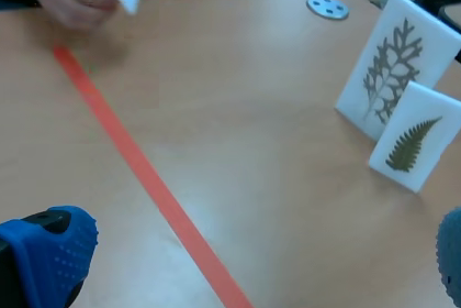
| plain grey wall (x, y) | Not visible. |
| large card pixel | [396, 65] |
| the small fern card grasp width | 6.2 cm. |
